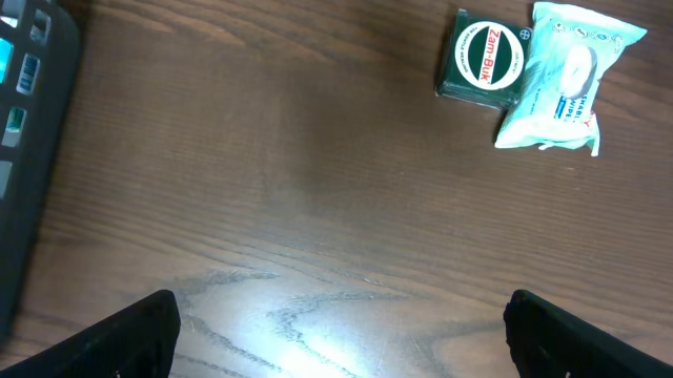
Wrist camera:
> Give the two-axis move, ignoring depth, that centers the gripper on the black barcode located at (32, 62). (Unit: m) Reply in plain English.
0.207 m to the left and 0.049 m up to line up with the black barcode located at (32, 62).
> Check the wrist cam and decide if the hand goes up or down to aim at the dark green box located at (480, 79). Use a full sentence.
Go up to aim at the dark green box located at (480, 79).
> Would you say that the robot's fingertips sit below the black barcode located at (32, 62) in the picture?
Yes.
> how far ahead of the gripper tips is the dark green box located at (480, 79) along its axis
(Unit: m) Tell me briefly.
Around 0.206 m forward.
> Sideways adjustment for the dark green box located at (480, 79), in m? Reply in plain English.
0.110 m to the right to line up with the dark green box located at (480, 79).
